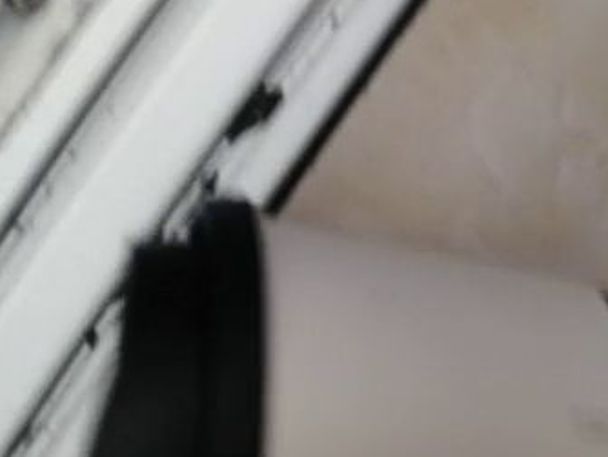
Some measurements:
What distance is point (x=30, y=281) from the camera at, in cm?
21.2 cm
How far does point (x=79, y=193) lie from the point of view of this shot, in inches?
8.4 in
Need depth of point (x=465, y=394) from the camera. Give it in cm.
14.2 cm
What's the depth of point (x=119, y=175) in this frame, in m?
0.213 m
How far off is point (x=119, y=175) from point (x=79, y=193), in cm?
1.0 cm
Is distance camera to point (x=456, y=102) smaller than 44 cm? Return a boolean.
true
